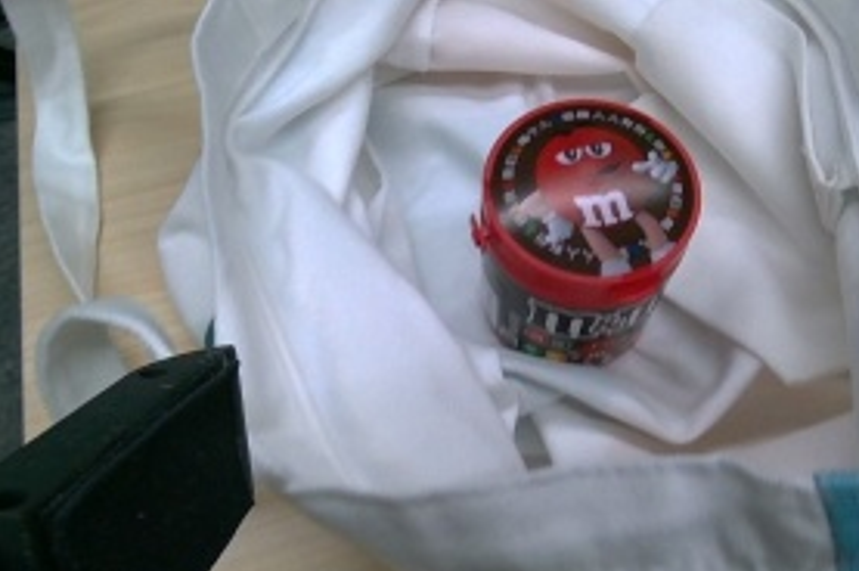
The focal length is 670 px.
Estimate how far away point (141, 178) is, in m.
0.29
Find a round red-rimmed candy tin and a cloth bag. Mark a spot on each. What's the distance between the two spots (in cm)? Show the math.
Round red-rimmed candy tin: pixel (584, 228), depth ≈ 18.7 cm
Cloth bag: pixel (643, 516), depth ≈ 13.9 cm
Gap in the image plane ≈ 7.0 cm
Depth gap = 18.7 − 13.9 = 4.8 cm
Distance = √(gap in the image plane² + depth gap²) = √(7.0² + 4.8²) = 8.5 cm
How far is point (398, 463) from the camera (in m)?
0.17
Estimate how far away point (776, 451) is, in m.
0.19
